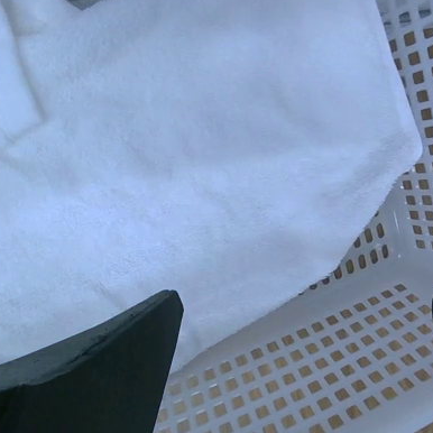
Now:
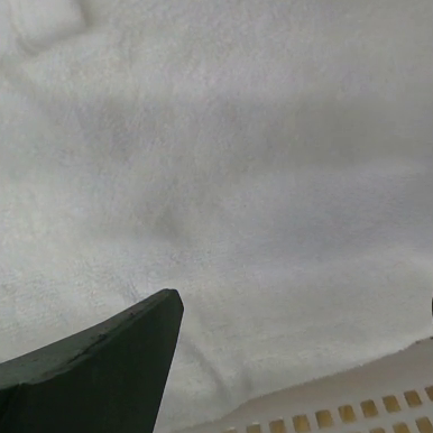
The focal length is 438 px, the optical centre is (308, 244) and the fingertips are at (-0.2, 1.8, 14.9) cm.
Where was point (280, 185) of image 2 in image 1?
[185, 194]
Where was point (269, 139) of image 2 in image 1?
[170, 166]
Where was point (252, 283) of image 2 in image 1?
[183, 265]
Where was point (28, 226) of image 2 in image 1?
[23, 252]
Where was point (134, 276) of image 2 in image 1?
[100, 276]
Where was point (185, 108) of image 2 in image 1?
[112, 157]
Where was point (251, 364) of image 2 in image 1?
[196, 324]
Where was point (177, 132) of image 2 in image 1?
[110, 173]
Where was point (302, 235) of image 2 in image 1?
[209, 226]
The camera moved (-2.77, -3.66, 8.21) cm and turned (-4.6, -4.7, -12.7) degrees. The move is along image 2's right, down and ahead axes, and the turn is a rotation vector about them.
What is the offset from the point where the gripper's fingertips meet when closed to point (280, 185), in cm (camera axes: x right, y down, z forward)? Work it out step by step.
Match in image 1: (185, 194)
Lens distortion: small
With the camera's turn undone = (185, 194) rotated by (4.6, 4.7, 12.7) degrees = (239, 138)
Shift in y = 138 - 185 = -47 px
Pixels from centre = 138 - 244 = -106 px
Depth = (focal length * move down - pixels from centre * move ahead) / shift = (438 * (-3.66) - (-106) * 8.21) / (-47) = (-1603.08 - (-870.26)) / (-47) = -732.82 / (-47) = 15.6 cm
Right of the camera = (x - centre x) * depth / focal length = (280 - 308) * 15.6 / 438 = -1.0 cm
Down from the camera = (y - centre y) * depth / focal length = (185 - 244) * 15.6 / 438 = -2.1 cm
Offset = (right, down, depth) - fingertips = (-1.0, -2.1, 15.6) - (-0.2, 1.8, 14.9) = (-0.8, -3.9, 0.7) cm
Would closing now pinch that exact spot? no
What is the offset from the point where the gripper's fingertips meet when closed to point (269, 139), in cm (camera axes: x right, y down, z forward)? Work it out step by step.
Match in image 1: (170, 166)
Lens distortion: small
With the camera's turn undone = (170, 166) rotated by (4.6, 4.7, 12.7) degrees = (230, 107)
Shift in x = 230 - 269 = -39 px
Pixels from centre = 230 - 308 = -78 px
Depth = (focal length * move right - pixels from centre * move ahead) / shift = (438 * (-2.77) - (-78) * 8.21) / (-39) = (-1213.26 - (-640.38)) / (-39) = -572.88 / (-39) = 14.7 cm
Right of the camera = (x - centre x) * depth / focal length = (269 - 308) * 14.7 / 438 = -1.3 cm
Down from the camera = (y - centre y) * depth / focal length = (139 - 244) * 14.7 / 438 = -3.5 cm
Offset = (right, down, depth) - fingertips = (-1.3, -3.5, 14.7) - (-0.2, 1.8, 14.9) = (-1.1, -5.3, -0.2) cm
Would closing now pinch that exact spot? no
